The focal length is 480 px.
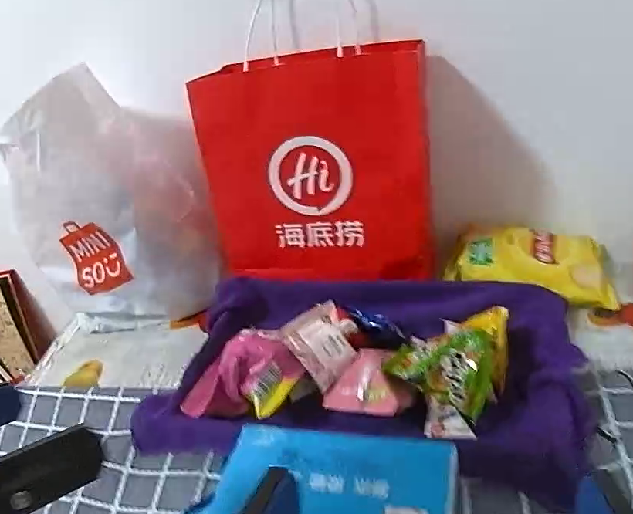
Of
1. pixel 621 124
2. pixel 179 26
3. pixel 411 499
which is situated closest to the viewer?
pixel 411 499

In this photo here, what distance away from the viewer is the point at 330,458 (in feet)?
0.94

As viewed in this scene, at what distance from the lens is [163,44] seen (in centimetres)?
53.1

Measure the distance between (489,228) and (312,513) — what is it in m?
0.40

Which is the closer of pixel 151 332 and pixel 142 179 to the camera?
pixel 142 179

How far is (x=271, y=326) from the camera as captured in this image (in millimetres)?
520

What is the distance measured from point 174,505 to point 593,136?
0.57m

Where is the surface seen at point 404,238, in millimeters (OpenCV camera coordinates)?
(87, -19, 476)

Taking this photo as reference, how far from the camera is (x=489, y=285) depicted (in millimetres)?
464

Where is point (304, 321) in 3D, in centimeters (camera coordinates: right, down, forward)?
(-1.0, 5.4, 40.5)

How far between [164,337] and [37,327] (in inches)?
21.13

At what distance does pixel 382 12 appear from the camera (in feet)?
1.53

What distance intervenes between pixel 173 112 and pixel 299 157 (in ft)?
0.74

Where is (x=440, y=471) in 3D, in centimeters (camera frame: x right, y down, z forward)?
(7.3, 13.1, 26.2)

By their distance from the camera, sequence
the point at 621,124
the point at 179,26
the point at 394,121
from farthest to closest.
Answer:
the point at 179,26 > the point at 621,124 > the point at 394,121

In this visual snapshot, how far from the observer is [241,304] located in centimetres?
51.9

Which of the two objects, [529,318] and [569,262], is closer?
[529,318]

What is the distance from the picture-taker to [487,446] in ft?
0.95

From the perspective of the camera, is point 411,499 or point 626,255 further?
point 626,255

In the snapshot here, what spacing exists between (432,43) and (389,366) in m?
0.35

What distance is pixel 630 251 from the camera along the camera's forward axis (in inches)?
20.64

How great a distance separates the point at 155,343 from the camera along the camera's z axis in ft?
1.79

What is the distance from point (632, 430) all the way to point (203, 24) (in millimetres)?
611
